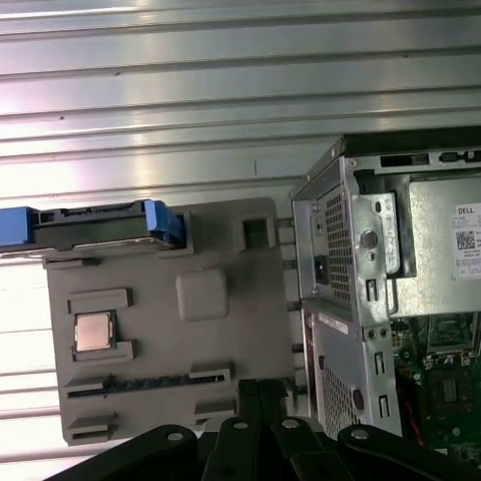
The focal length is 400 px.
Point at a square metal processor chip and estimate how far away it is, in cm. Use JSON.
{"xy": [93, 326], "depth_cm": 35.7}
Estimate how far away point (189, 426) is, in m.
0.358
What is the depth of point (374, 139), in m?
0.211
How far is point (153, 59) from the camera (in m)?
0.386
